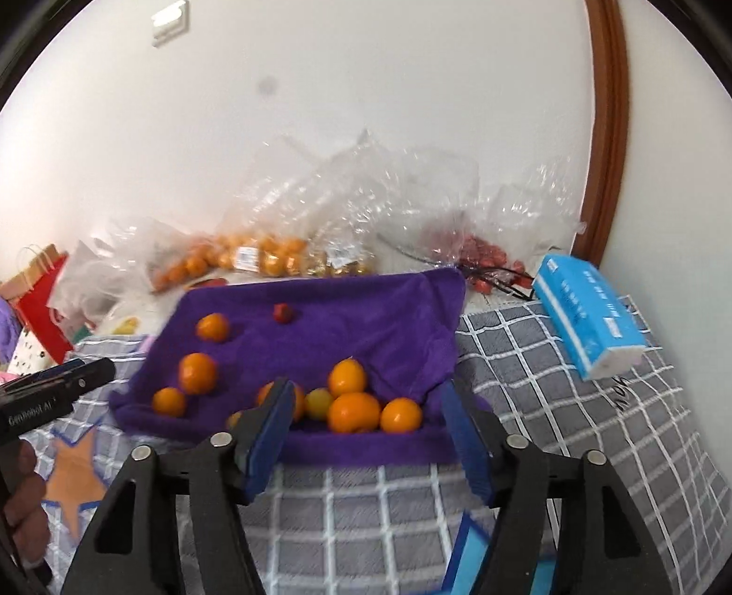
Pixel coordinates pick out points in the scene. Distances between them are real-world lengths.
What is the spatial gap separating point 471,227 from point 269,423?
40.7cm

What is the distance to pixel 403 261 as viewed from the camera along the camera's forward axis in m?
0.398

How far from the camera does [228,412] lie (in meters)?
0.242

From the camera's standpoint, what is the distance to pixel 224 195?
0.468 m

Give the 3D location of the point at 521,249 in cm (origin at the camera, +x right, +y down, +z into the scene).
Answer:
(24.3, -7.8, 40.2)

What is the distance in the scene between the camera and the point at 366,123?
0.403 m

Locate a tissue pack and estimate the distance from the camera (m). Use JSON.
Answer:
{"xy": [587, 313], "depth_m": 0.233}

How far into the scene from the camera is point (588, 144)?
375 mm

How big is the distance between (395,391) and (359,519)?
0.390 ft

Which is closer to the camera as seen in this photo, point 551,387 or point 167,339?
point 551,387

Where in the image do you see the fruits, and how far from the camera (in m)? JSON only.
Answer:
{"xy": [353, 410], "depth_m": 0.208}

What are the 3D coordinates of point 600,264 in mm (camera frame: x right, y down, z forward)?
(490, -75, 456)

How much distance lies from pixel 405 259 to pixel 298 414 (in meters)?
0.253

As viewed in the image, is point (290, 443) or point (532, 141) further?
point (532, 141)

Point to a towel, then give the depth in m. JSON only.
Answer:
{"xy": [364, 328], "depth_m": 0.321}

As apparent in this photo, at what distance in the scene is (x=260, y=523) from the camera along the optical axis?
0.161 m

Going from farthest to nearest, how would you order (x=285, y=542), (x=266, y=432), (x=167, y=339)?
(x=167, y=339) → (x=285, y=542) → (x=266, y=432)

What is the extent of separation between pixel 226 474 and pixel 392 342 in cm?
25.3

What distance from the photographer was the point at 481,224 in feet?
1.352

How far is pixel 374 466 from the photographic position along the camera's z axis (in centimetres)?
19.9

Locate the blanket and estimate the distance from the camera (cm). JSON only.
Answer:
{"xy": [574, 412], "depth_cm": 20.4}
